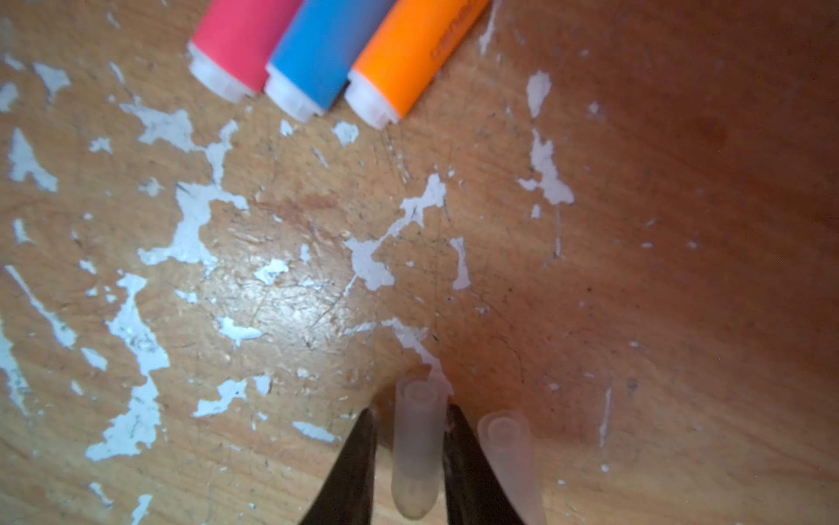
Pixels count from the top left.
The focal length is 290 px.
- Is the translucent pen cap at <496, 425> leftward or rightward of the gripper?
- Right
